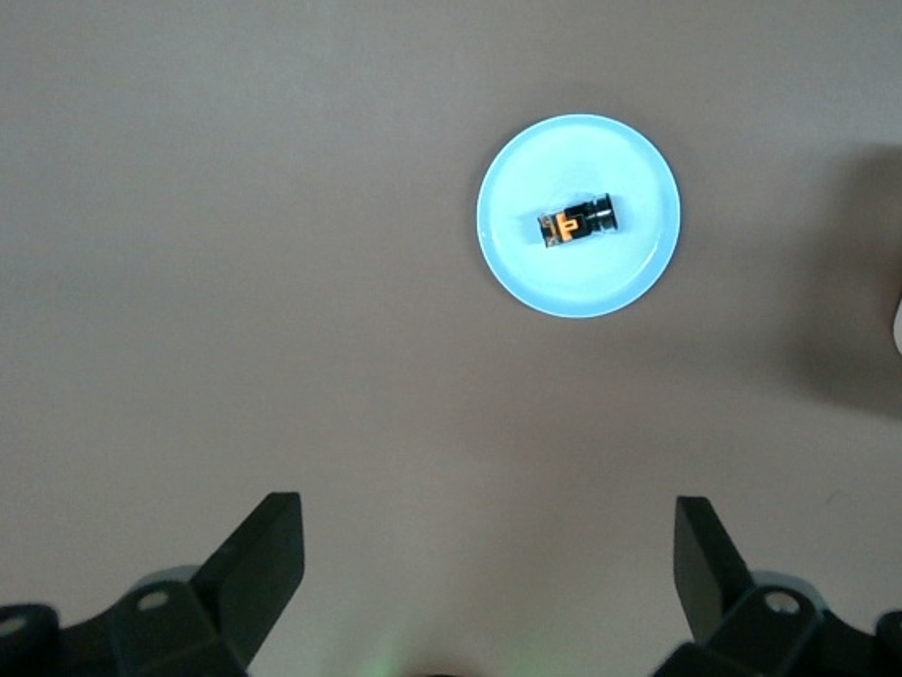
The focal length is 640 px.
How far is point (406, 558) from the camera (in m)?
0.67
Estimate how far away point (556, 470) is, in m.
0.65
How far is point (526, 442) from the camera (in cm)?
64.4
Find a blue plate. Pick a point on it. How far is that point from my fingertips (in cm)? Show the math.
Where the fingertips would meet: pixel (488, 531), depth ≈ 16.4 cm
Blue plate: pixel (564, 161), depth ≈ 58.0 cm
Ahead = object depth − fingertip depth = 58.0 − 16.4 = 41.6 cm
Right of the fingertips ≈ 4.4 cm
Down from the fingertips ≈ -18.2 cm
Distance = √(ahead² + right² + down²) = √(41.6² + 4.4² + (-18.2)²) = 45.6 cm
